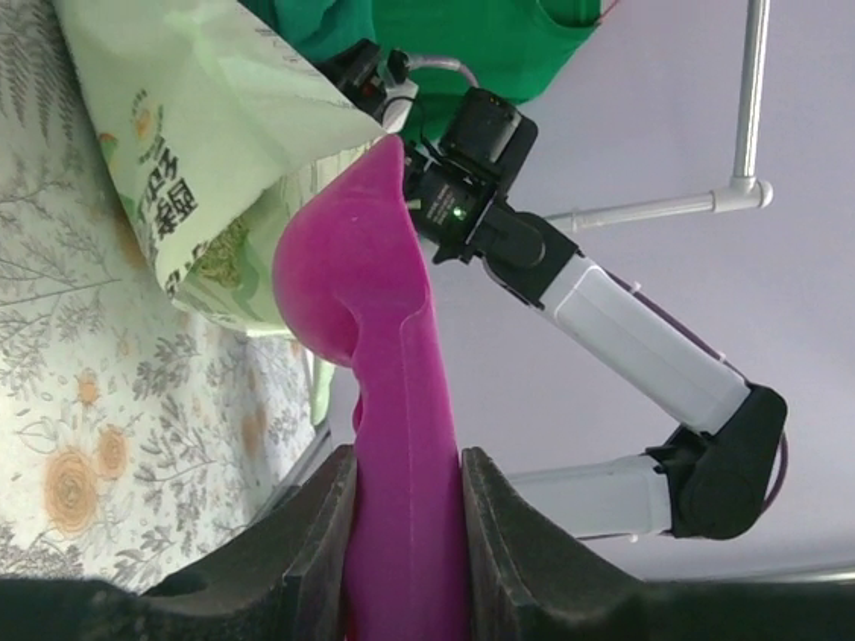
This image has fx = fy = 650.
Prompt: Relative to the fingertips, is the purple scoop located at (353, 287) or the light green bag located at (231, 129) nearer?
A: the light green bag B: the purple scoop
Response: B: the purple scoop

